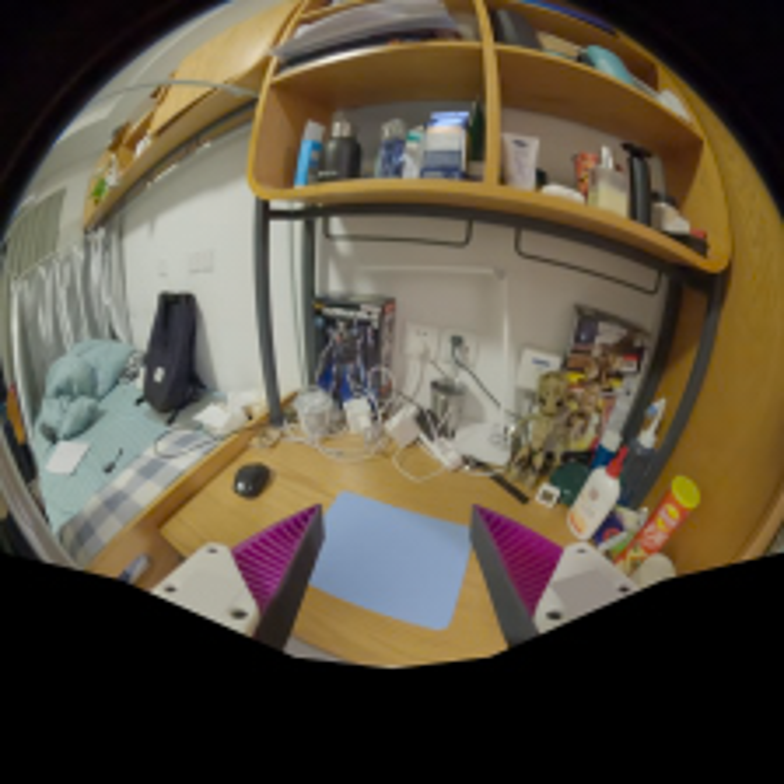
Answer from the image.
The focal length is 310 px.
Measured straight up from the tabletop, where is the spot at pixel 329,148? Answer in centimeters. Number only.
62.4
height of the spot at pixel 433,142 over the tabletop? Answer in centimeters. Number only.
61.5
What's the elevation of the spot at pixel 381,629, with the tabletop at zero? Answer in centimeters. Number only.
0.0
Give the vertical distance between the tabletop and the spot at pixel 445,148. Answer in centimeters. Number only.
60.3
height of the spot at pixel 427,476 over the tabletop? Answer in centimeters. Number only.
0.0
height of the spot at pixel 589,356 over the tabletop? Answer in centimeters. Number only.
27.6
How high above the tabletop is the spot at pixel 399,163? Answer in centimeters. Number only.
58.6
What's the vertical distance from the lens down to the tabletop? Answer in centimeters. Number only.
45.5
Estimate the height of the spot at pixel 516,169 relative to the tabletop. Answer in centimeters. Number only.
58.7
